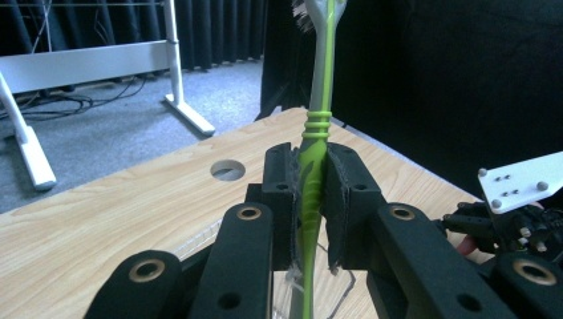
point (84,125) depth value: 4.7 feet.
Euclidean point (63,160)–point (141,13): 3.5 feet.
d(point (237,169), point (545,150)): 3.4 feet.
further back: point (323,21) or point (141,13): Point (141,13).
